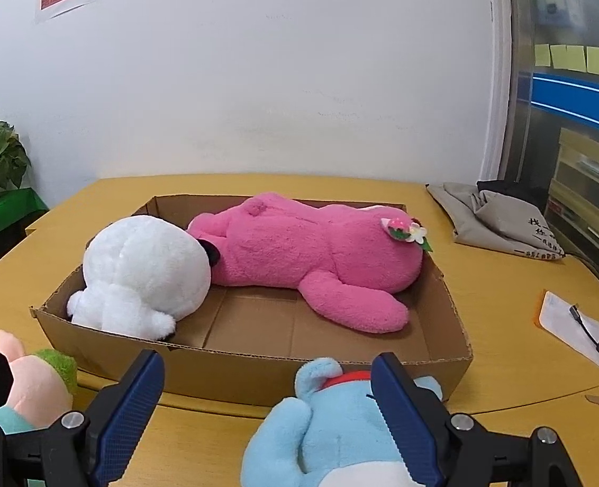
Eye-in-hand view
Who is nearer to the camera, the point at (466,440) or the point at (196,309)?
The point at (466,440)
Taking the point at (346,343) as the closer one, how much farther is the point at (431,213), in inches?
15.3in
Find the distance between the point at (152,11) and the camera. In inches, please.
27.9in
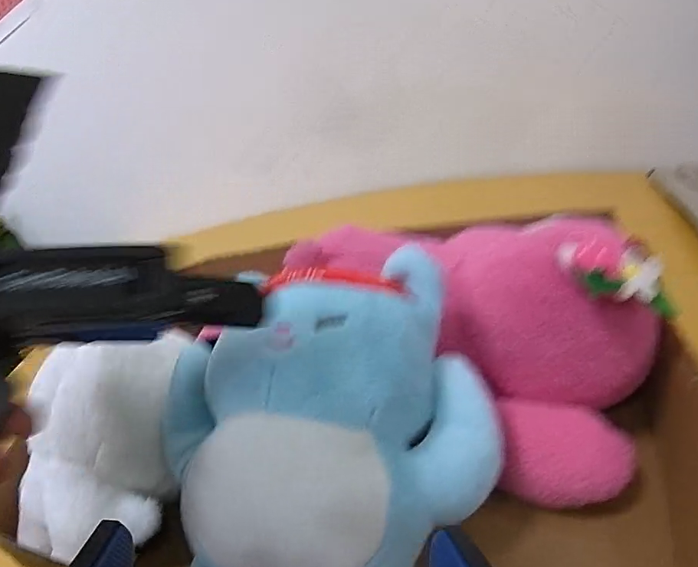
Who is nearer to the camera, the point at (436,129) or the point at (511,546)?
The point at (511,546)
Find the distance between the point at (398,531) and the camera. In inches, please.
7.4in
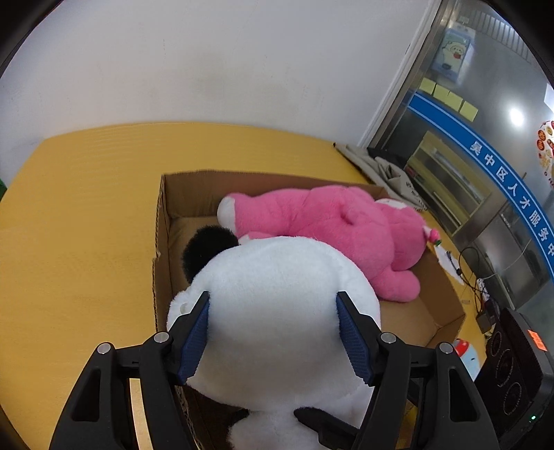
Who is nearer to the camera, the point at (426,327) or the point at (329,300)?
The point at (329,300)
Find the distance between the point at (153,208) and the camera. In inches, please.
11.5in
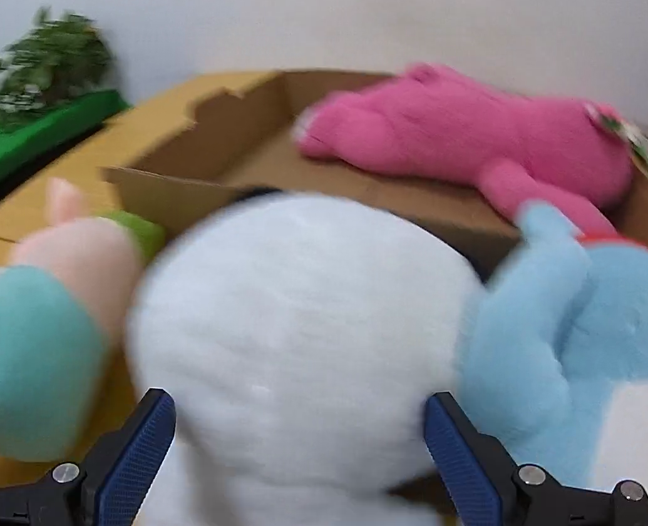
Who is nearer to the camera, the point at (181,310) or the point at (288,74)?
The point at (181,310)
Find the distance between the point at (510,15) and the camera. In inches, please.
26.2in
